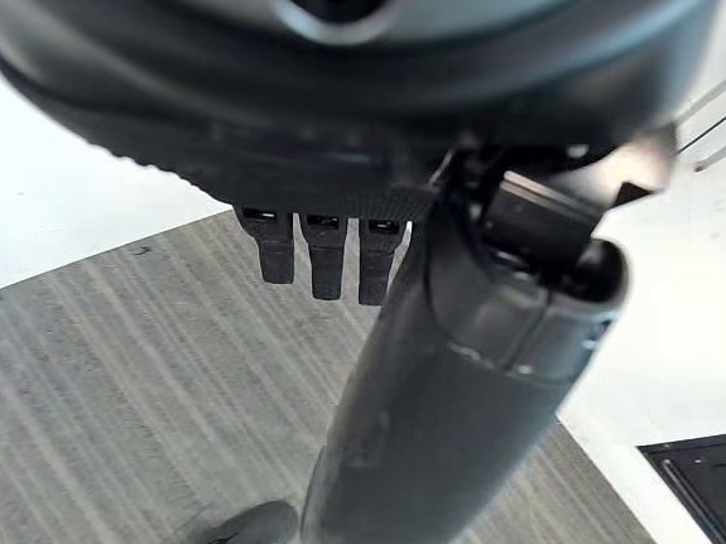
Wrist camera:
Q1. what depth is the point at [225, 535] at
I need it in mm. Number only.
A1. 511

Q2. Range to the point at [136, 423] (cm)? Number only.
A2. 54.0

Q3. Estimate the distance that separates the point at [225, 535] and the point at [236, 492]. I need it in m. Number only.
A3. 0.053

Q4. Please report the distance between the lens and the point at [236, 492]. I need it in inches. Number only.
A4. 21.3

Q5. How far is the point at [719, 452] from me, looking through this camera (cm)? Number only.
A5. 59.2

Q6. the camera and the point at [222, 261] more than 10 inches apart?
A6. Yes.

